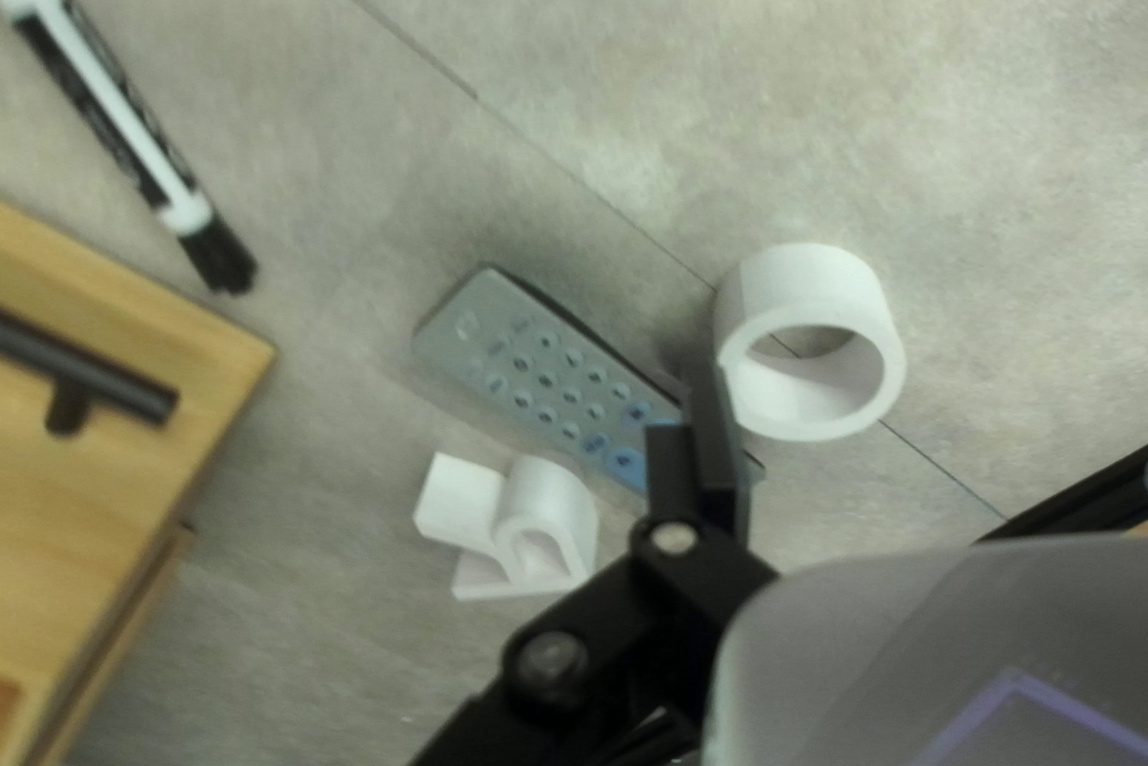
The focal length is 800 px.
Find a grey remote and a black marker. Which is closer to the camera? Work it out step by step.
Grey remote: at (500, 337), depth: about 28.7 cm
Black marker: at (37, 4), depth: about 23.6 cm
Compare the depths: 23.6 < 28.7
Closer to the camera: black marker
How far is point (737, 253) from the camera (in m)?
0.294
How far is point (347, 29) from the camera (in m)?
0.251
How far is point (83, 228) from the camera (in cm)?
29.9
